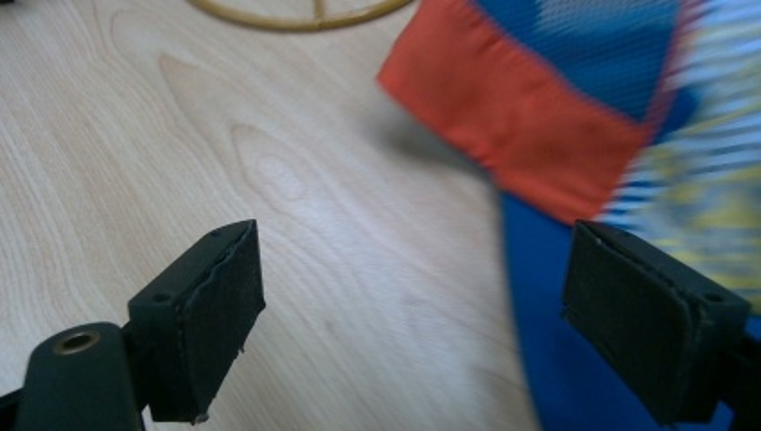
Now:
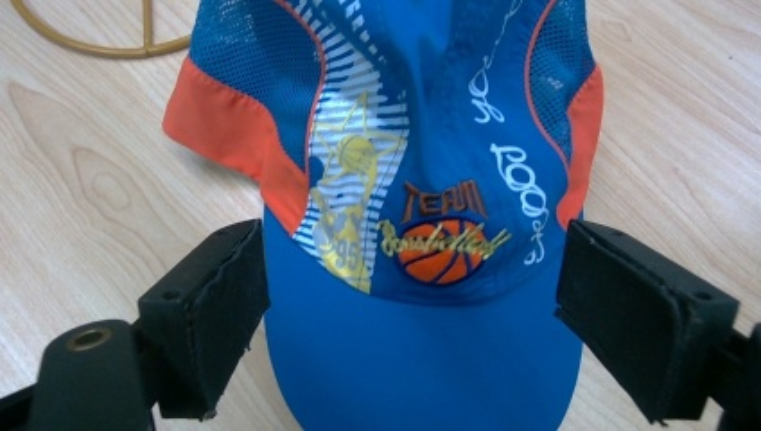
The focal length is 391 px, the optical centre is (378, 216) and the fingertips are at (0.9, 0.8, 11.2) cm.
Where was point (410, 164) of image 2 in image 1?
out of view
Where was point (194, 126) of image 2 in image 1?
[428, 77]
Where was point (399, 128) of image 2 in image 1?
out of view
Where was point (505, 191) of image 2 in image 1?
out of view
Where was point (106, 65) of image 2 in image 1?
[270, 39]
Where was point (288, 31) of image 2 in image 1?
out of view
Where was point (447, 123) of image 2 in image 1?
out of view
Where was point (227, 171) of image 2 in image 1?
[436, 155]
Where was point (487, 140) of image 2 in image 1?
out of view
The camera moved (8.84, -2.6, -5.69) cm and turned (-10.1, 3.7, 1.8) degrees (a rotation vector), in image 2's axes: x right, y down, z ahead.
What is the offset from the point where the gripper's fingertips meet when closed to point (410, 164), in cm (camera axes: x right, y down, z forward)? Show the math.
Same point in image 1: out of view, so can't triangulate
Depth by eye ~ 13.6 cm
Right of the camera = (x - centre x) * depth / focal length = (410 - 378) * 13.6 / 391 = 1.1 cm
Down from the camera = (y - centre y) * depth / focal length = (164 - 216) * 13.6 / 391 = -1.8 cm
Offset = (right, down, depth) - fingertips = (1.1, -1.8, 13.6) - (0.9, 0.8, 11.2) = (0.2, -2.6, 2.4) cm
Between the fingers? no
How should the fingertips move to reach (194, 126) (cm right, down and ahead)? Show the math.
Same point in image 1: (428, 77)
Lens distortion: small
With the camera's turn undone = (428, 77) rotated by (10.1, -3.7, -1.8) degrees = (400, -7)
Parallax in x = 400 - 194 = 206 px
Pixels from centre = 400 - 378 = 22 px
Depth = (focal length * move right - pixels from centre * move ahead) / parallax = (391 * 8.84 - 22 * (-5.69)) / 206 = (3456.44 - (-125.18)) / 206 = 3581.62 / 206 = 17.4 cm
Right of the camera = (x - centre x) * depth / focal length = (194 - 378) * 17.4 / 391 = -8.2 cm
Down from the camera = (y - centre y) * depth / focal length = (126 - 216) * 17.4 / 391 = -4.0 cm
Offset = (right, down, depth) - fingertips = (-8.2, -4.0, 17.4) - (0.9, 0.8, 11.2) = (-9.1, -4.8, 6.2) cm
Between the fingers? no
